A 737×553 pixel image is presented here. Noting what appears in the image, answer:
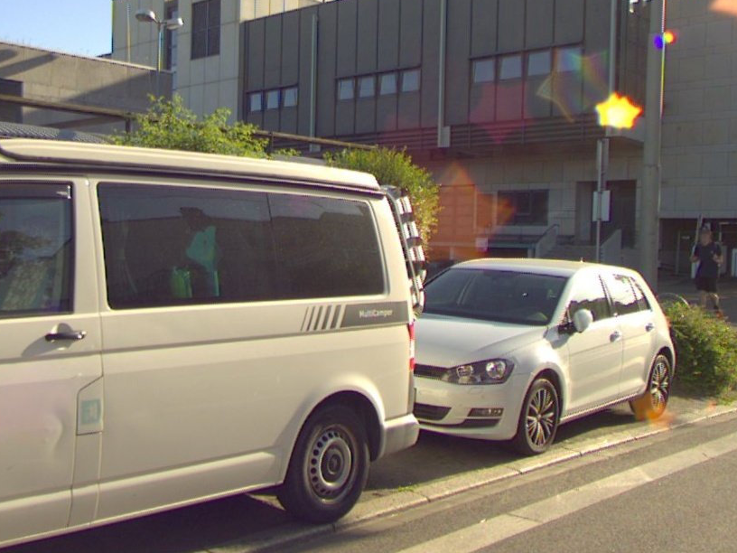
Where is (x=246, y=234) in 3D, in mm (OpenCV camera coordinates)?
(-629, -205, 4560)

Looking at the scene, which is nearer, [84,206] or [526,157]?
[84,206]

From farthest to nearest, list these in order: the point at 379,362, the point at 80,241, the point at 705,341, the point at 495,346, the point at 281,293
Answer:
the point at 705,341, the point at 495,346, the point at 379,362, the point at 281,293, the point at 80,241

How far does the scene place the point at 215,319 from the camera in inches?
174

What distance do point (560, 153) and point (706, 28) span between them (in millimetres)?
7554

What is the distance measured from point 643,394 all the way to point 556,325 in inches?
84.3

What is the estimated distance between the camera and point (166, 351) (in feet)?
13.8

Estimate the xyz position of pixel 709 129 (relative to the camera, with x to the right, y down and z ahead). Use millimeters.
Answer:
(13530, -5855, 40558)

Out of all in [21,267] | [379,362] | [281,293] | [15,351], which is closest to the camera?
[15,351]

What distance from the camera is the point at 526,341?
24.1 ft

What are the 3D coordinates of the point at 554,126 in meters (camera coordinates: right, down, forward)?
(7.54, -6.16, 40.49)

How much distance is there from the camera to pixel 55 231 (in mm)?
4032

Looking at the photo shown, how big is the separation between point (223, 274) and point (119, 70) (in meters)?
25.1

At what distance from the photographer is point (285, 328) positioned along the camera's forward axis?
4.81 m

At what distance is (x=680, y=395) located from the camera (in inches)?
421

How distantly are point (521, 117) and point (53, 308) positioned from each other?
1530 inches

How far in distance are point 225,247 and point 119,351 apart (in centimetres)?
84

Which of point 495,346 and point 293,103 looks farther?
point 293,103

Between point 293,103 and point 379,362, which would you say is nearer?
point 379,362

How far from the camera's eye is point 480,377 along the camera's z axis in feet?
23.1

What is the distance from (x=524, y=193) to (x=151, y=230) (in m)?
46.2

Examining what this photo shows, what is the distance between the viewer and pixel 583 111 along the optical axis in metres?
39.8

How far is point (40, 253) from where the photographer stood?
420 centimetres
